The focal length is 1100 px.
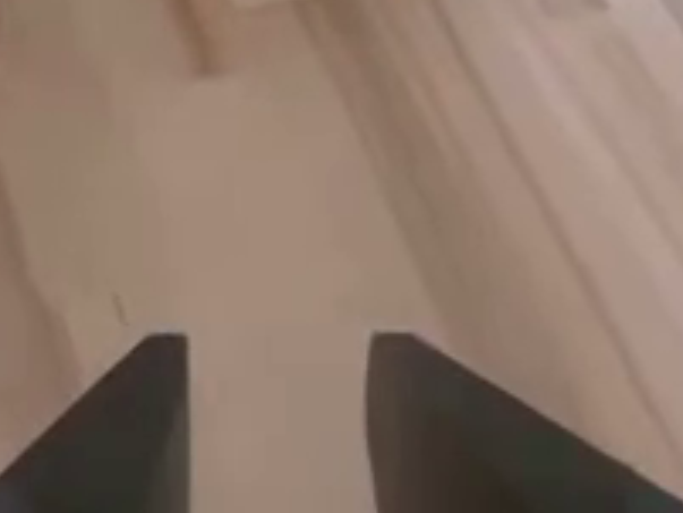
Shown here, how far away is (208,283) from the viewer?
1.070ft

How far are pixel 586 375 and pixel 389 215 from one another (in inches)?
2.96

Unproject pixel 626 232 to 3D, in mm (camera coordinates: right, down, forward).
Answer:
(90, -8, 372)

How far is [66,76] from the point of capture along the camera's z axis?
0.348 m

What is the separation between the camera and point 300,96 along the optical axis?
0.367 m

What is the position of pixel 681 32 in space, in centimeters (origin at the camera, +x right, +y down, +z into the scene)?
(12.3, -8.3, 42.2)

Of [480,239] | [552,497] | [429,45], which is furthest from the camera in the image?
[429,45]

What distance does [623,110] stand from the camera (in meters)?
0.397

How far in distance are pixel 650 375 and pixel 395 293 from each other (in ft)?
0.262

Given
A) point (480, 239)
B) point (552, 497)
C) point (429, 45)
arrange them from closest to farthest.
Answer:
point (552, 497)
point (480, 239)
point (429, 45)

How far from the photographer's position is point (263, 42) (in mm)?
373

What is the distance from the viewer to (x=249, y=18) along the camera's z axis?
377mm

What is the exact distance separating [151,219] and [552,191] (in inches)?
5.20

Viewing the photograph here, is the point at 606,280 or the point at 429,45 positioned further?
the point at 429,45

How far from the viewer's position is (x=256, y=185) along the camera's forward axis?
346mm

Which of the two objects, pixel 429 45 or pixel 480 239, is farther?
pixel 429 45

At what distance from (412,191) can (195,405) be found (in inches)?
4.02

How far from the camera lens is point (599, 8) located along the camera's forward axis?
41.8 cm

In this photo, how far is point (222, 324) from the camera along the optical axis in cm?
32.1

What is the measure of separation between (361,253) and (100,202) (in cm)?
8.1

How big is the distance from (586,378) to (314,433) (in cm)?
8.6

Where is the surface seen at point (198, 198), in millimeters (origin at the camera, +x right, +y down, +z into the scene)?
(-45, -18, 339)
